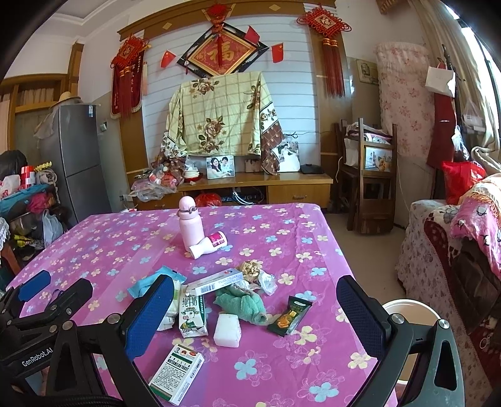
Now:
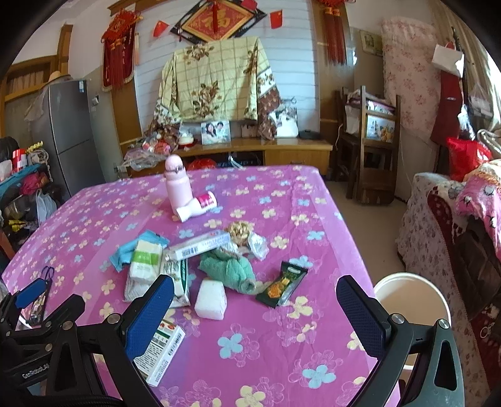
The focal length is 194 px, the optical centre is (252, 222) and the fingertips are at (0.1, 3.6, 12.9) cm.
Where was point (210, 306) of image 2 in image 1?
[228, 336]
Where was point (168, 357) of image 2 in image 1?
[190, 379]
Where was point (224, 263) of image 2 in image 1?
[238, 298]
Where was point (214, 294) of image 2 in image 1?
[230, 325]
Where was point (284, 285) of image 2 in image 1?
[292, 316]
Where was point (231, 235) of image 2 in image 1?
[243, 274]
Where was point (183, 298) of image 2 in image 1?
[202, 329]
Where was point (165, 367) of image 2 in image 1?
[186, 388]
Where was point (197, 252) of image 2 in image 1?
[213, 289]
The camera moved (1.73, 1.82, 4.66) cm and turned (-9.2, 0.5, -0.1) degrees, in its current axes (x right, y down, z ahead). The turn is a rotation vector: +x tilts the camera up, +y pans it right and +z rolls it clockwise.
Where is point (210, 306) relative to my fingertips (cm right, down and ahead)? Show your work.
Match in image 1: (228, 336)
Lens distortion: noticeable, but triangulation still works here
With the camera's turn undone = (228, 336) rotated by (9.2, -0.5, 0.1) degrees = (228, 297)
Disparity in x = 228 - 210 = 18 px
Pixels from centre = 228 - 252 = -24 px
Depth = (focal length * move right - pixels from centre * move ahead) / disparity = (194 * 1.73 - (-24) * 4.66) / 18 = (335.62 - (-111.84)) / 18 = 447.46 / 18 = 24.9 cm
Right of the camera: about -5.8 cm
Down from the camera: about 11.8 cm
From the fingertips = (right, down, depth) - fingertips = (-5.8, 11.8, 24.9) - (0.1, 3.6, 12.9) = (-5.9, 8.2, 12.0) cm
Would the fingertips close on that exact spot? no
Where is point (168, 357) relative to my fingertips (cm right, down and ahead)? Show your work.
Match in image 1: (190, 379)
Lens distortion: too large to triangulate
Depth by eye: about 19.8 cm
Right of the camera: about -11.3 cm
Down from the camera: about 18.3 cm
From the fingertips = (right, down, depth) - fingertips = (-11.3, 18.3, 19.8) - (0.1, 3.6, 12.9) = (-11.4, 14.7, 6.9) cm
Would the fingertips close on that exact spot? no
